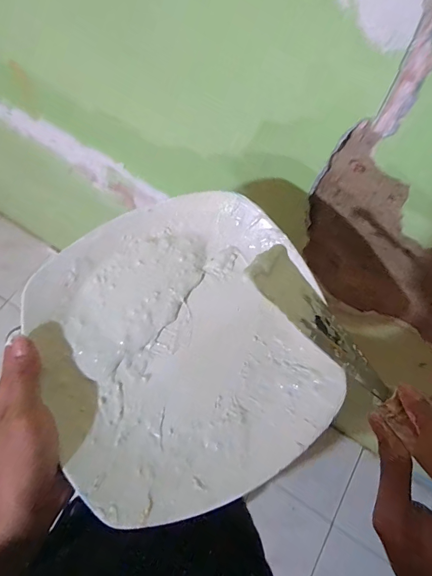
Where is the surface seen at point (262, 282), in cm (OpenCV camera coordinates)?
(2.8, -0.4, 21.6)

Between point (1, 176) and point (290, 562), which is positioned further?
point (1, 176)

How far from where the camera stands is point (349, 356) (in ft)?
0.75

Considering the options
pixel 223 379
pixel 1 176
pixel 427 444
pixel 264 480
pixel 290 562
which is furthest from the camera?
pixel 1 176

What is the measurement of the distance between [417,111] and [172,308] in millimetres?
243

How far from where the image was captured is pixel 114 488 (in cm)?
28.4

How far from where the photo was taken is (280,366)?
30.7 centimetres

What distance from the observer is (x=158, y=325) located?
0.32 m

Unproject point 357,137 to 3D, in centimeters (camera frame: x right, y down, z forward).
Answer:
(12.3, -13.1, 30.3)

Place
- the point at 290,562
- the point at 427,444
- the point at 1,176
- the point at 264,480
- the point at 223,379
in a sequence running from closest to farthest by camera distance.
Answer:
the point at 427,444 → the point at 264,480 → the point at 223,379 → the point at 290,562 → the point at 1,176

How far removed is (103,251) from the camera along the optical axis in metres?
0.33

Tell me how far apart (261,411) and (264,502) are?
4.396 ft

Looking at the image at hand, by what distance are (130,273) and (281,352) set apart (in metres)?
0.14

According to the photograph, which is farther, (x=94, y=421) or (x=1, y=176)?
(x=1, y=176)

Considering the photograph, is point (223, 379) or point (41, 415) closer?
point (41, 415)

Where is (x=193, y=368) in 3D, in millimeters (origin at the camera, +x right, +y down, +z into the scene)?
(-18, 66, 315)

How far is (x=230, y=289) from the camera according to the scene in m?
0.33

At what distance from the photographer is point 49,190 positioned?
171.8 centimetres

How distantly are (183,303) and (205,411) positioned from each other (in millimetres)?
90

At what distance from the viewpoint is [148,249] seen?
0.33 metres

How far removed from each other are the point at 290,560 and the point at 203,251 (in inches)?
56.23

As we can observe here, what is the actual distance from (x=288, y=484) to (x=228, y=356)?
4.345ft

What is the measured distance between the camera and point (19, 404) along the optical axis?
27.5cm
